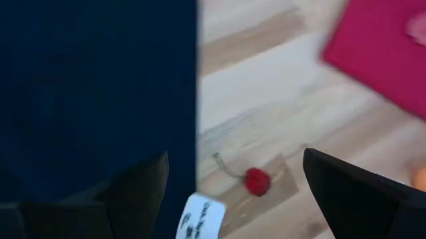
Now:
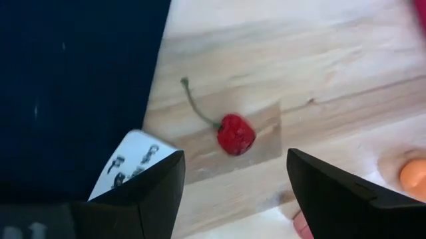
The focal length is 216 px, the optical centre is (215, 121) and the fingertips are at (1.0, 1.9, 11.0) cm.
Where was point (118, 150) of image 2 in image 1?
[185, 211]
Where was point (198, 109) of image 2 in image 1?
[228, 171]
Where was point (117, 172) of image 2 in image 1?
[186, 227]
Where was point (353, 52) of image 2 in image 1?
[317, 106]
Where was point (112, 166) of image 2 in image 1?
[183, 223]
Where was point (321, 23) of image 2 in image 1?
[288, 96]
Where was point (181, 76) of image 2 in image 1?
[212, 153]
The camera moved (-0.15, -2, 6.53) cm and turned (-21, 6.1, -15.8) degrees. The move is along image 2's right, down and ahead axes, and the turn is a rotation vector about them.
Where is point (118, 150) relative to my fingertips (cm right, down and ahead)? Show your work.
Same point in image 1: (185, 211)
Lens distortion: small
Without the rotation = (185, 211) rotated by (21, -6.1, 15.8) degrees = (152, 115)
Disparity in y = 115 − 150 = -35 px
Pixels from centre = 115 − 121 = -6 px
Depth = (focal length × move down − pixels from centre × move ahead) / disparity = (216 × (-2) − (-6) × 6.53) / (-35) = (-432 − (-39.18)) / (-35) = -392.82 / (-35) = 11.2 cm
Right of the camera = (x − centre x) × depth / focal length = (118 − 215) × 11.2 / 216 = -5.0 cm
Down from the camera = (y − centre y) × depth / focal length = (150 − 121) × 11.2 / 216 = 1.5 cm
Offset = (right, down, depth) − fingertips = (-5.0, 1.5, 11.2) − (1.0, 1.9, 11.0) = (-6.0, -0.4, 0.2) cm
Between the fingers? no
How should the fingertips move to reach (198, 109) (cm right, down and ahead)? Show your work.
Same point in image 1: (228, 171)
Lens distortion: small
Without the rotation = (228, 171) rotated by (21, -6.1, 15.8) degrees = (202, 90)
Disparity in y = 90 − 109 = -19 px
Pixels from centre = 90 − 121 = -31 px
Depth = (focal length × move down − pixels from centre × move ahead) / disparity = (216 × (-2) − (-31) × 6.53) / (-19) = (-432 − (-202.43)) / (-19) = -229.57 / (-19) = 12.1 cm
Right of the camera = (x − centre x) × depth / focal length = (198 − 215) × 12.1 / 216 = -1.0 cm
Down from the camera = (y − centre y) × depth / focal length = (109 − 121) × 12.1 / 216 = -0.7 cm
Offset = (right, down, depth) − fingertips = (-1.0, -0.7, 12.1) − (1.0, 1.9, 11.0) = (-2.0, -2.6, 1.1) cm
Between the fingers? no
